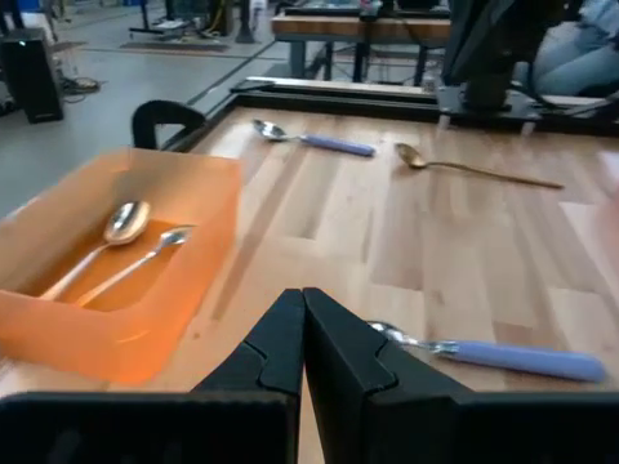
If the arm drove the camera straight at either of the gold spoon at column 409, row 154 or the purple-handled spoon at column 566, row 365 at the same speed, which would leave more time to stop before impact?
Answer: The gold spoon
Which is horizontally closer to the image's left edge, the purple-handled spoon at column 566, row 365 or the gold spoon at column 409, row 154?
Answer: The gold spoon
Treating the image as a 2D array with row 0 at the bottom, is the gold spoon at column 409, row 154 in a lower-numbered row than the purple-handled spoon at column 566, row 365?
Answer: No
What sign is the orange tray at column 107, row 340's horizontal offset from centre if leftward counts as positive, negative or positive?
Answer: Positive
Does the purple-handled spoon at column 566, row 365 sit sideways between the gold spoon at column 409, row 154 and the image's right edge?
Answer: Yes
